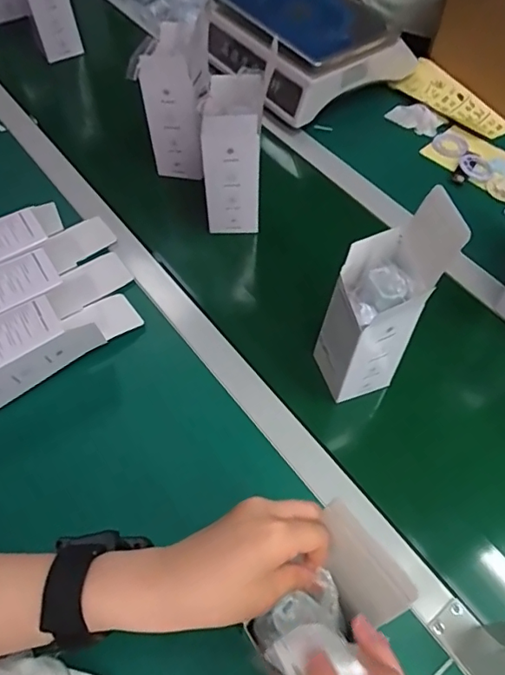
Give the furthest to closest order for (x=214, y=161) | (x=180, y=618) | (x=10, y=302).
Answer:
(x=214, y=161), (x=10, y=302), (x=180, y=618)

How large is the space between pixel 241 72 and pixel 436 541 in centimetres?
87.7

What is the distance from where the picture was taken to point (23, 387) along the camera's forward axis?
585mm

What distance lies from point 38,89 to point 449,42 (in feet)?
2.698

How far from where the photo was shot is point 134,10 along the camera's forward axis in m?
1.068

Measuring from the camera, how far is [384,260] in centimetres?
50.0

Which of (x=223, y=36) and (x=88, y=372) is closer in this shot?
(x=88, y=372)

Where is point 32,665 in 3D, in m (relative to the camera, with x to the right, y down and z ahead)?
(-0.174, 0.258, 0.401)

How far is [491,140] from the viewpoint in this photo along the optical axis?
0.866m

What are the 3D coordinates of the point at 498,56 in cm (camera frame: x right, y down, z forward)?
(40.6, -46.4, 85.1)

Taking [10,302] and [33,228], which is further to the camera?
[33,228]

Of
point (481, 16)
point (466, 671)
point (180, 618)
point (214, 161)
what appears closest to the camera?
point (180, 618)

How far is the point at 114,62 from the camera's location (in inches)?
39.81

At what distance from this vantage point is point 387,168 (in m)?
0.849

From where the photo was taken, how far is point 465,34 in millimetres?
872

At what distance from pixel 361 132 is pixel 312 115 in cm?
9.0

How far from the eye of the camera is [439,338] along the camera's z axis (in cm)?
78.2

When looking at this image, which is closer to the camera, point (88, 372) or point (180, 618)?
point (180, 618)

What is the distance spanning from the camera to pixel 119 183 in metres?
1.027

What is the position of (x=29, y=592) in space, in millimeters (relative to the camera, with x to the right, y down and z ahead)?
(-138, 158, 314)

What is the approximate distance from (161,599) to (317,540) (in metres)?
0.096

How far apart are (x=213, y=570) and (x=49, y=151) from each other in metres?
1.280

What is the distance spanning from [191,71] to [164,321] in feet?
1.084
